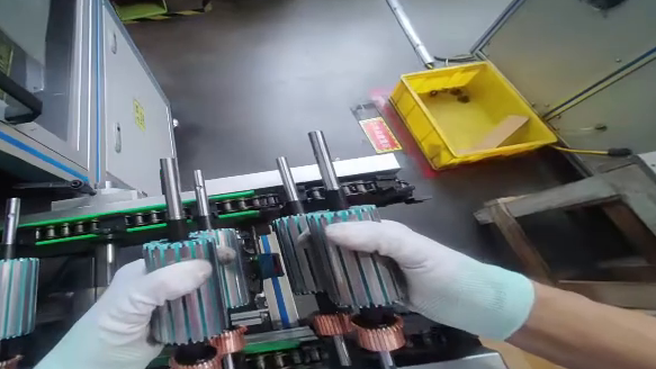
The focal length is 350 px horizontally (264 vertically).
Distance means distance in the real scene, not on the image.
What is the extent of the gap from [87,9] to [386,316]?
32.15 inches

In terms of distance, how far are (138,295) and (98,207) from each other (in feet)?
0.79

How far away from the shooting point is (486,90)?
1.48 metres

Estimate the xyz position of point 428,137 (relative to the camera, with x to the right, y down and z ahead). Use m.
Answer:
(0.355, -0.242, 1.430)

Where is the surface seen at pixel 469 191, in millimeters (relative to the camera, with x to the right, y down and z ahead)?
(491, 23, 1470)

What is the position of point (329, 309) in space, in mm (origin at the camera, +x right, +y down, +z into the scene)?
(-3, 135, 313)

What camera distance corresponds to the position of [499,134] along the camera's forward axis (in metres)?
1.46

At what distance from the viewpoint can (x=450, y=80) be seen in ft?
4.97

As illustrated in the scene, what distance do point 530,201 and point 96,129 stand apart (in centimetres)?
113.6

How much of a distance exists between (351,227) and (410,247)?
0.04m

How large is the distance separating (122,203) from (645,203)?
97.9cm

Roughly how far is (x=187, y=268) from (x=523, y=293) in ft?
0.68

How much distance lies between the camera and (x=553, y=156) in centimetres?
167.2

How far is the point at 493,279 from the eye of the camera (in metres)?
0.26

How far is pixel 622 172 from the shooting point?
2.955ft

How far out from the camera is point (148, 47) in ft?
5.39

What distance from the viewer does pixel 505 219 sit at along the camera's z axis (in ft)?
4.16

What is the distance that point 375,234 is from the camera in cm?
24.1
